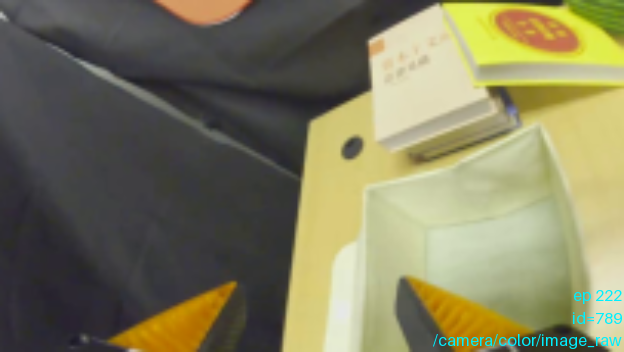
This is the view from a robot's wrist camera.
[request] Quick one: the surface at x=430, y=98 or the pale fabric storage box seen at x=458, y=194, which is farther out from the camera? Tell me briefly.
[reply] The surface at x=430, y=98 is farther.
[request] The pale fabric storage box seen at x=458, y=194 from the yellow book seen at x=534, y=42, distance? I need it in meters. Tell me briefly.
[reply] I get 0.244 m.
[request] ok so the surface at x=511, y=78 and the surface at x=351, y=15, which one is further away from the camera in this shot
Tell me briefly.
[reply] The surface at x=351, y=15, I'd say.
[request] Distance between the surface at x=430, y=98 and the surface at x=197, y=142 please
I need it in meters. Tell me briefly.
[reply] That's roughly 0.655 m.
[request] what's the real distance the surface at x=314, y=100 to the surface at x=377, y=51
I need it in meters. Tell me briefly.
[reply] The distance is about 0.280 m.
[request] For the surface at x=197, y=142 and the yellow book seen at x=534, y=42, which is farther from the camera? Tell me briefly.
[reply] The surface at x=197, y=142 sits farther back.
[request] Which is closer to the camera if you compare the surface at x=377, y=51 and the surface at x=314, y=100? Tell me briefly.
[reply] That would be the surface at x=377, y=51.
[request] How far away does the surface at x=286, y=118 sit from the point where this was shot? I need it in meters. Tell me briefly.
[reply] Approximately 0.824 m.
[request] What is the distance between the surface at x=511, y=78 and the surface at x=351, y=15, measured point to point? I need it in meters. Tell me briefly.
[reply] Best guess: 0.387 m.
